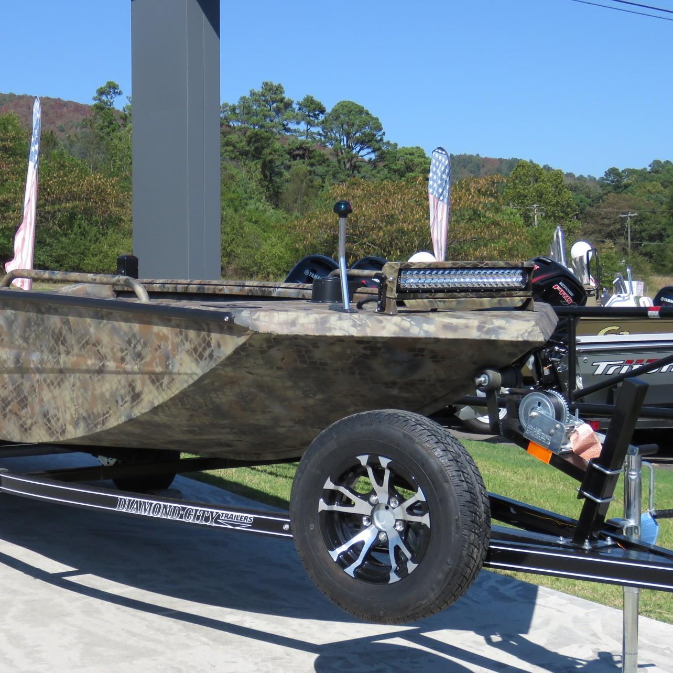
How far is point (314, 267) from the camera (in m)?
6.242
